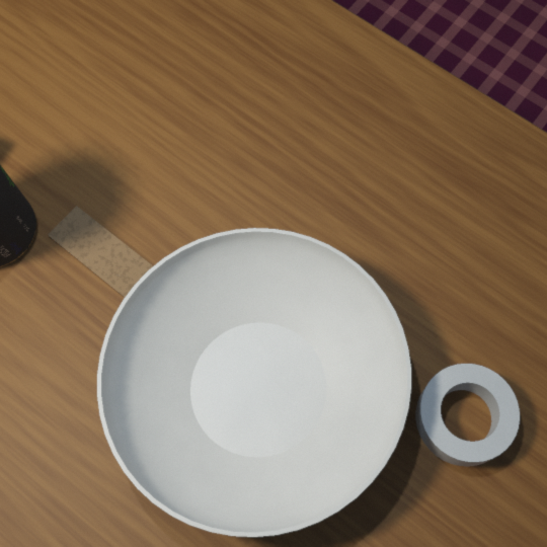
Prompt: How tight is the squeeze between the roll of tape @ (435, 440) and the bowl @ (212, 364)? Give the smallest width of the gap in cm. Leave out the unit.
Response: 1.7

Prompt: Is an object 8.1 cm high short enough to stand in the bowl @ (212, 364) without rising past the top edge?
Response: No

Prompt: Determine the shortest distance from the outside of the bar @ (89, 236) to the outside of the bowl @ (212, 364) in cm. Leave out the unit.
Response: 2.8

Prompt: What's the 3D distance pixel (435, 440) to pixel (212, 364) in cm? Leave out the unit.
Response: 13.1

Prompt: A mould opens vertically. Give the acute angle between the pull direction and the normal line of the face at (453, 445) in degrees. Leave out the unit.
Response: 0

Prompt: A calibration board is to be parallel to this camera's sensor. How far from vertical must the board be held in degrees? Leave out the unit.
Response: 69

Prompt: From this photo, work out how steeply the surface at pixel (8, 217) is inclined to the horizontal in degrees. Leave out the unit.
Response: 90

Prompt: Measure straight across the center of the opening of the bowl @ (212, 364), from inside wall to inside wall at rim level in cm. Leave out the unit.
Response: 15.8

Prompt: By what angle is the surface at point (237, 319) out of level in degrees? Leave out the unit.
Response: 26

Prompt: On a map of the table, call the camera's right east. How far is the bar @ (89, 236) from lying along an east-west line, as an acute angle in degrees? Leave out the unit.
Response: 39

